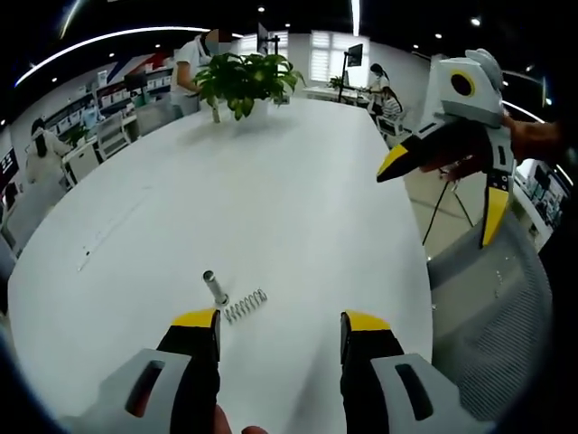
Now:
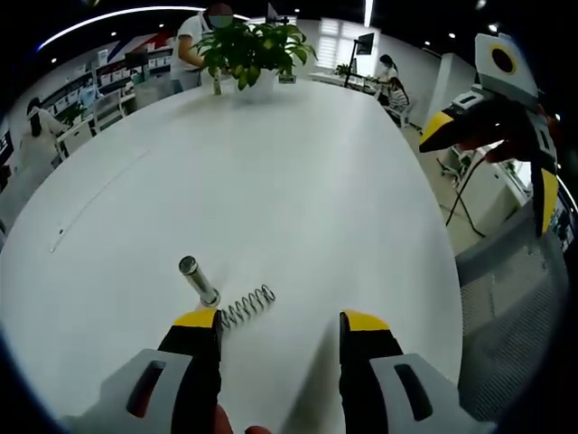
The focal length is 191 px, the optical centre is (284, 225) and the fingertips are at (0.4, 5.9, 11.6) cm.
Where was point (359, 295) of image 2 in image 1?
[349, 296]
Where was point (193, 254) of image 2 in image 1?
[210, 268]
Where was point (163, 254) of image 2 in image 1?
[183, 269]
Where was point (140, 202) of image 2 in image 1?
[159, 229]
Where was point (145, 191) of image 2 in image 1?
[162, 219]
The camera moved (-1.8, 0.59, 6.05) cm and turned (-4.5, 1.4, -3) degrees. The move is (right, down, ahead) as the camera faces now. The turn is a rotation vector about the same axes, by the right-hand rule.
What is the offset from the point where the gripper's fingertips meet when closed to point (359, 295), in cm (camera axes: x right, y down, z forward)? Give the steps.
Same point in image 1: (349, 296)
Lens distortion: too large to triangulate
Estimated depth: about 15.2 cm
Right of the camera: about 6.7 cm
Down from the camera: about 6.1 cm
From the fingertips = (right, down, depth) - fingertips = (6.7, 6.1, 15.2) - (0.4, 5.9, 11.6) = (6.3, 0.2, 3.6) cm
Is that point where the fingertips would close? no
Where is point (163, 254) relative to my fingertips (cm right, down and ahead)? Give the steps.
Same point in image 1: (183, 269)
Lens distortion: too large to triangulate
Estimated depth: about 16.0 cm
Right of the camera: about -11.9 cm
Down from the camera: about 2.8 cm
From the fingertips = (right, down, depth) - fingertips = (-11.9, 2.8, 16.0) - (0.4, 5.9, 11.6) = (-12.3, -3.1, 4.4) cm
Is that point where the fingertips would close? no
